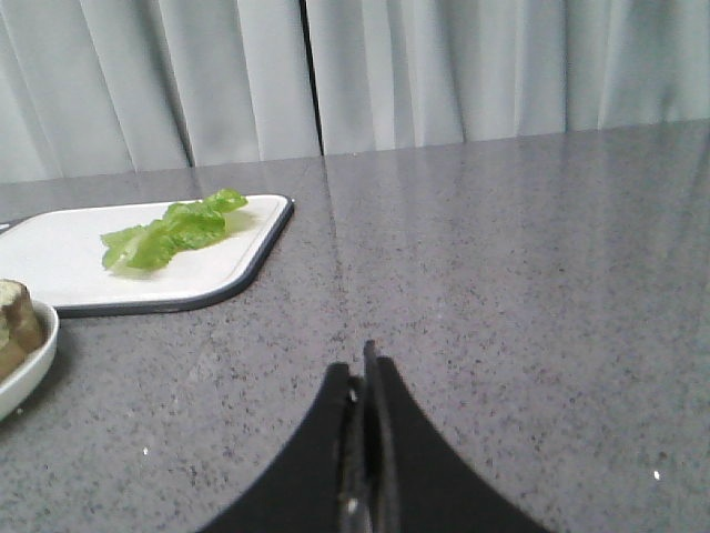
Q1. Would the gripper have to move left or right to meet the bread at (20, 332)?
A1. Pretty sure it's left.

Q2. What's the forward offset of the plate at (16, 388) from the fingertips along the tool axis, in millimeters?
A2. Looks like 152 mm.

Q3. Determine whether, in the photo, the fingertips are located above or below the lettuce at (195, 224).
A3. The fingertips appear below the lettuce at (195, 224) in the photo.

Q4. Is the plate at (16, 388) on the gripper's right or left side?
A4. Easy: left.

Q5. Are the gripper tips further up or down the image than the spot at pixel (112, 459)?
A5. The gripper tips are further up in the image.

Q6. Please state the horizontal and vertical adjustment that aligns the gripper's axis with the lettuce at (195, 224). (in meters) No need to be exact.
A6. It's 0.15 m to the left and 0.08 m down in the gripper's frame.

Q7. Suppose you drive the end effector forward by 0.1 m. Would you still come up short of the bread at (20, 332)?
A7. Yes

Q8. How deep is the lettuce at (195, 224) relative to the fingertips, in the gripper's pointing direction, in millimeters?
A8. About 373 mm along the axis.

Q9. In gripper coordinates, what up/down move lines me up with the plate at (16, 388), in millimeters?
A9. For the arm to point straight at the plate at (16, 388), its up/down shift in gripper coordinates is 100 mm down.

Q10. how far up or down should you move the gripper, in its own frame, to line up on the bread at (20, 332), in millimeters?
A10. In the gripper's own frame, the vertical correction needed to align with the bread at (20, 332) is 98 mm down.

